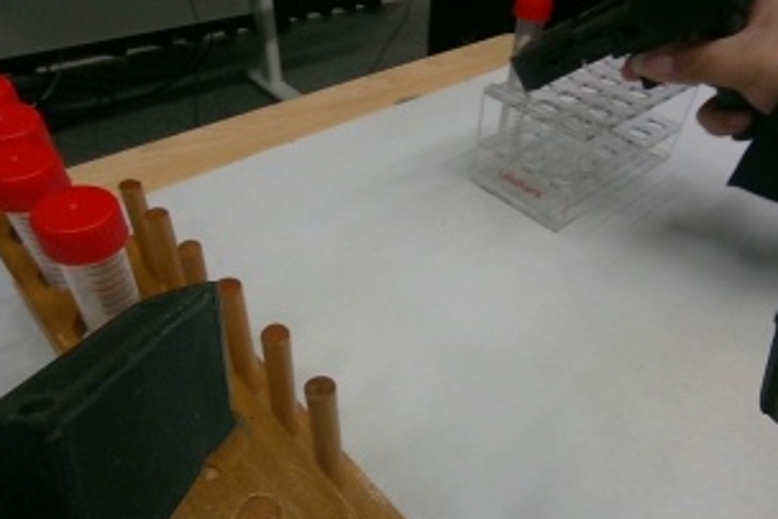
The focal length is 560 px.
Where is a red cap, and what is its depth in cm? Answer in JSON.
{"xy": [78, 223], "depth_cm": 13.8}
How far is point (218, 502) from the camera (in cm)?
13.6
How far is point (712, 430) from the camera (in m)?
0.265
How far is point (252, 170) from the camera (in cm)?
39.7
